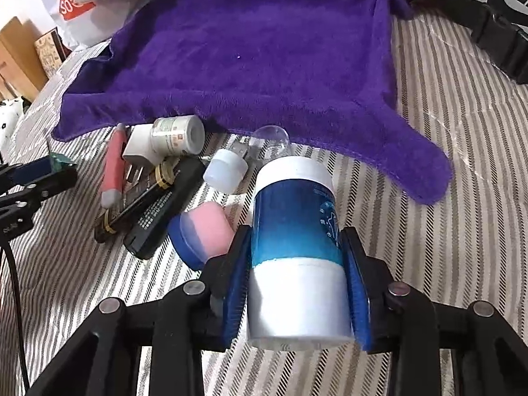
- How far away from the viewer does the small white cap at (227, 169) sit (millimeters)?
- ~172 millimeters.
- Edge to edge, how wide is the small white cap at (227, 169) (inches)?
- ~0.9 inches.
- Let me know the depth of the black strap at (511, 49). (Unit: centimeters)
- ~19.2 centimeters.
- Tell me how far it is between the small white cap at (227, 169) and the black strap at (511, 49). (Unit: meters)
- ~0.261 meters.
